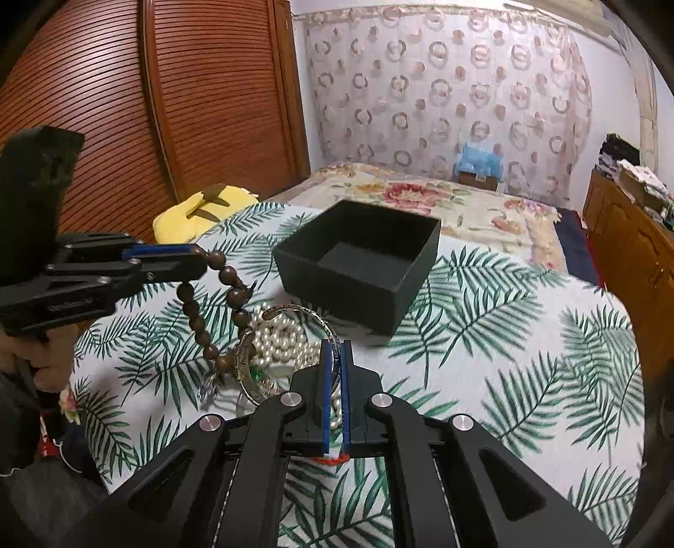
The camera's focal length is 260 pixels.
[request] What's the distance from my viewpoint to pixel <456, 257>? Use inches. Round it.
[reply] 11 in
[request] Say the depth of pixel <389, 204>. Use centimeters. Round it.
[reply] 106 cm
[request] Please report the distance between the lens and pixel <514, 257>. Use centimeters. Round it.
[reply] 27 cm
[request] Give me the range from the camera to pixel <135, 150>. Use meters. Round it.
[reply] 0.59 m
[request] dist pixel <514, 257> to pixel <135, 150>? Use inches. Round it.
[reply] 41 in
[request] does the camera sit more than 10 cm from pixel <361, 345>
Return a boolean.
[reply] True
